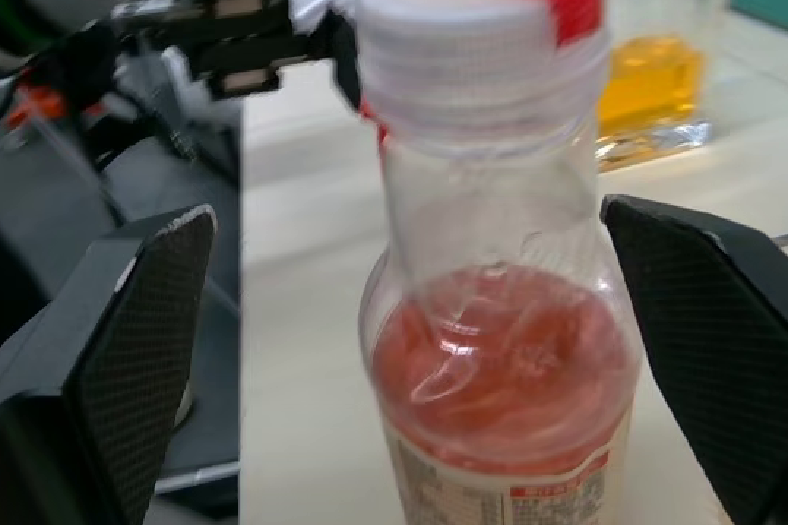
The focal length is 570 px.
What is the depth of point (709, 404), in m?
0.074
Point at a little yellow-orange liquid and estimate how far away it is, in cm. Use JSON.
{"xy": [652, 91], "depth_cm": 34.7}
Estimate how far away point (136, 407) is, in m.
0.069
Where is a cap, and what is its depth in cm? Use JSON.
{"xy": [483, 40], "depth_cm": 7.9}
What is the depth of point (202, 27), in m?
0.253
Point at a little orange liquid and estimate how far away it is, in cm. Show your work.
Pixel: (519, 386)
Opposite edges: (372, 370), (635, 370)
Span in pixels = 635 - 372 = 263 px
Real span ≈ 5.7 cm
Depth = focal length · real span / span in pixels = 570 · 5.7 / 263 = 12.4 cm
